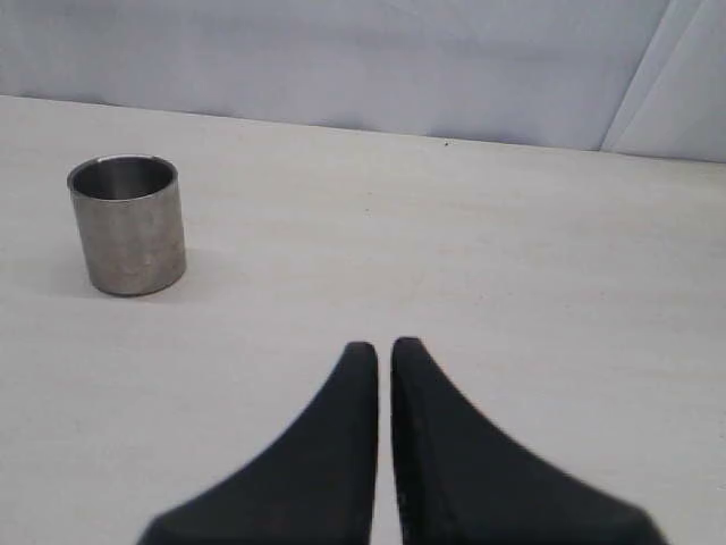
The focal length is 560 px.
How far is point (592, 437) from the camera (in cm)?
33.7
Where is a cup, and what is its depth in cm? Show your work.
Location: (140, 254)
Endpoints: (119, 156), (136, 294)
Size in pixels = sqrt((136 - 119)^2 + (294 - 156)^2) = 139 px
Actual size: about 10.3 cm
Distance = focal length * actual size / size in pixels = 560 * 10.3 / 139 = 41.5 cm
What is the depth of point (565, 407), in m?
0.355
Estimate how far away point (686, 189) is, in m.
0.637
